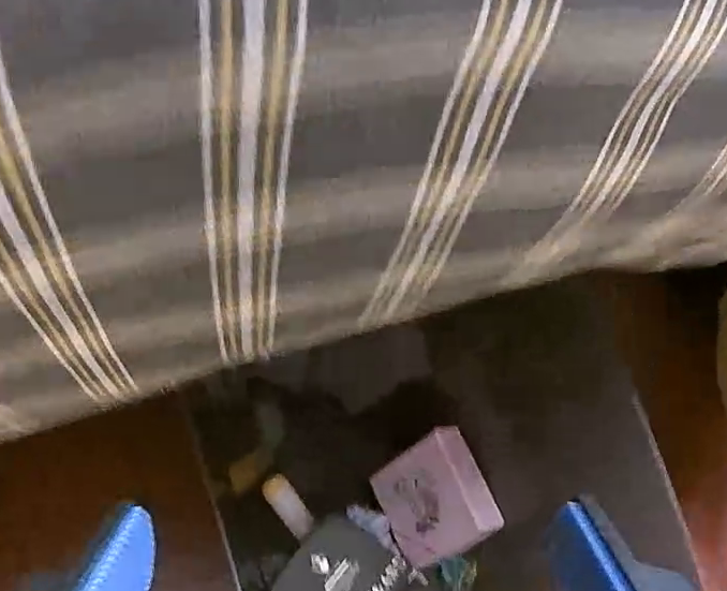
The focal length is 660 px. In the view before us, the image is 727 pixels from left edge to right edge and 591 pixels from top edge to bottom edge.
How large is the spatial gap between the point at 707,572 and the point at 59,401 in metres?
0.509

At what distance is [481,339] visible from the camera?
0.472 meters

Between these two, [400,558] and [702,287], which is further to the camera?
[702,287]

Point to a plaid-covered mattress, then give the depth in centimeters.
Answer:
(251, 130), 9.8 centimeters

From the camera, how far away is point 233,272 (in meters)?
0.130

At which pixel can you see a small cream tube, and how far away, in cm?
(285,505), 41.1 cm

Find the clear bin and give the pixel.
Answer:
[637,484]

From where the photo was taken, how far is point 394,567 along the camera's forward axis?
1.300 ft

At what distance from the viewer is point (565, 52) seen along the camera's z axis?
0.336 ft

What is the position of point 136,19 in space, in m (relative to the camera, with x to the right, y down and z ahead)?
(-0.029, -0.035, 0.076)

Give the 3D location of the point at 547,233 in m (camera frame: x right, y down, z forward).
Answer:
(0.044, -0.015, 0.155)

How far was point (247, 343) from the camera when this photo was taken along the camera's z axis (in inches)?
6.56

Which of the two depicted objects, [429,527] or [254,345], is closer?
[254,345]

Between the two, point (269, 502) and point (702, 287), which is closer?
point (269, 502)

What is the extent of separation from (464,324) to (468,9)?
1.288 feet

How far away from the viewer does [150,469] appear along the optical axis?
41.4cm

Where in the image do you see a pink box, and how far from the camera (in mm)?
(439, 500), 403 mm

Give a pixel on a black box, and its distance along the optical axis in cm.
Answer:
[342,575], 39.0 cm

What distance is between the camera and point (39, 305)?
0.116 m

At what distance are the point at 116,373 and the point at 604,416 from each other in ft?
1.294

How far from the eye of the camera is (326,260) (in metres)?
0.137
